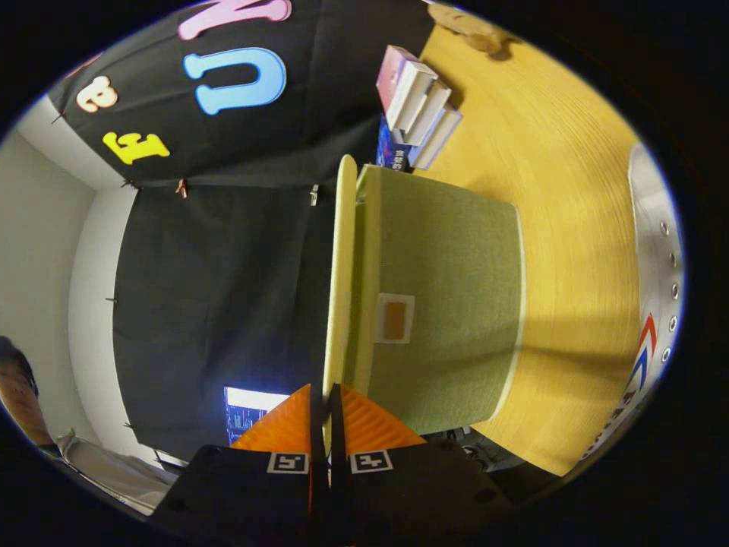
Prompt: Which of these two is further from the camera: the green fabric storage box at (449, 304), pixel (278, 337)?
Response: Pixel (278, 337)

Prompt: Measure the lit screen at (247, 410) to the green fabric storage box at (449, 304), straight line.
Response: 97.8 centimeters

Prompt: What depth does the camera see the small orange label at (396, 319) at?
Response: 18.1 centimeters

Prompt: At what distance from the camera does the lit screen at (247, 410) appear?
Response: 76.9 centimeters

Prompt: What's the distance to pixel (457, 348) from the camera position?
Response: 19.2 centimeters

Prompt: Seen from the camera, which is farther off, pixel (456, 221) or pixel (240, 152)?
Response: Pixel (240, 152)

